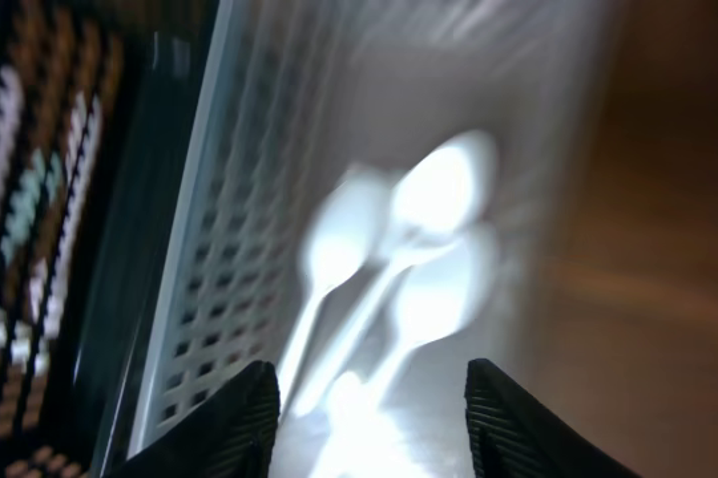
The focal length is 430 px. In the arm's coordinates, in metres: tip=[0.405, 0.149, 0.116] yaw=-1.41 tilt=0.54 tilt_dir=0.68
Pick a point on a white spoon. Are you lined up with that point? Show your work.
White spoon: at (446, 286)
Where the gripper would land: (434, 319)
Gap right in the picture ≈ 0.006 m
Gap up in the picture ≈ 0.015 m
Picture right, in the arm's axes = (cos(yaw), sin(yaw)) = (cos(-1.41), sin(-1.41)) = (0.160, -0.987)
Picture up, in the arm's axes = (-sin(yaw), cos(yaw)) = (0.987, 0.160)
Move = gap right × picture right + gap up × picture up = 0.006 × (0.160, -0.987) + 0.015 × (0.987, 0.160) = (0.016, -0.004) m
New position = tip + move = (0.405, 0.149) + (0.016, -0.004) = (0.421, 0.145) m
Distance to move = √(0.016² + (-0.004)²) = 0.016 m
Lined up (within 0.02 m)? 0.016 < 0.02, so yes
